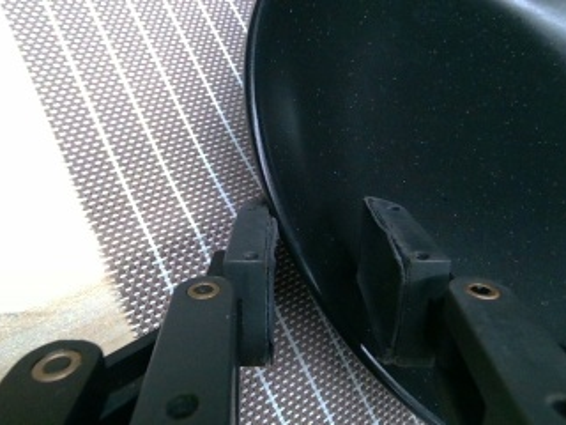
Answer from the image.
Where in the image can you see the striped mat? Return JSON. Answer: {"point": [133, 133]}
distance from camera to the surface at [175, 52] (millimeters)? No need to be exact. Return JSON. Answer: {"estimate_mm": 134}
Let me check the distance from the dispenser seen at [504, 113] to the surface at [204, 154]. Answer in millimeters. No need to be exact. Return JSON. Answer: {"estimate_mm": null}
